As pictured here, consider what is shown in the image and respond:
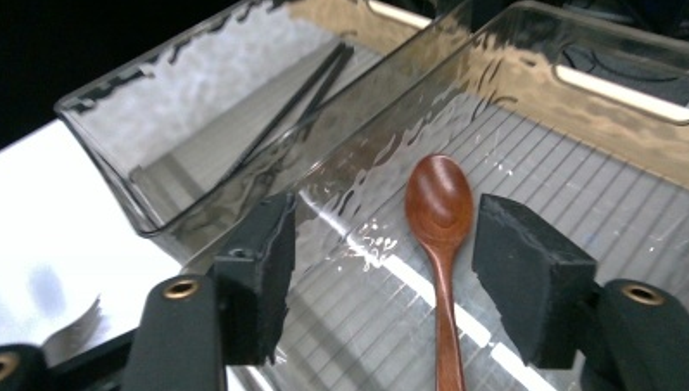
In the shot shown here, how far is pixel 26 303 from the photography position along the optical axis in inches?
10.17

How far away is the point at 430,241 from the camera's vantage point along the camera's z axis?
0.215 metres

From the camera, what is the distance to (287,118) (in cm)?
31.9

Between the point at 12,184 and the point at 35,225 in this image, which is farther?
the point at 12,184

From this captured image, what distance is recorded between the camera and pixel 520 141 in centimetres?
26.3

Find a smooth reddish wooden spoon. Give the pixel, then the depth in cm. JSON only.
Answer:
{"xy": [441, 244], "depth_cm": 21.2}

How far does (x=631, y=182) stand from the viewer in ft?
0.752

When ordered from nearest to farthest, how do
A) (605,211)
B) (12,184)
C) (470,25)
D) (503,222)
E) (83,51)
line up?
(503,222), (605,211), (470,25), (12,184), (83,51)

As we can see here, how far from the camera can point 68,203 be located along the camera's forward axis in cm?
31.0

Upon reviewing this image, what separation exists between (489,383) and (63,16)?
2.345ft

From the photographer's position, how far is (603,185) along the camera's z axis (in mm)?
231

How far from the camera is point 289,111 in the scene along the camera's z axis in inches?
12.75

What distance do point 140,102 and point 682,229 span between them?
14.44 inches

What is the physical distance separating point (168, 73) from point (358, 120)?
0.538 feet

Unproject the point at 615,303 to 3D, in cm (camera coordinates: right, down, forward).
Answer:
(4.5, 1.8, 6.2)

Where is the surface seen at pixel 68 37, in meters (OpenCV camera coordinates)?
(-0.418, -0.239, 0.566)

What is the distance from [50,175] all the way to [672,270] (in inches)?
18.09

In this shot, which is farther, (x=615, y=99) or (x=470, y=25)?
(x=470, y=25)
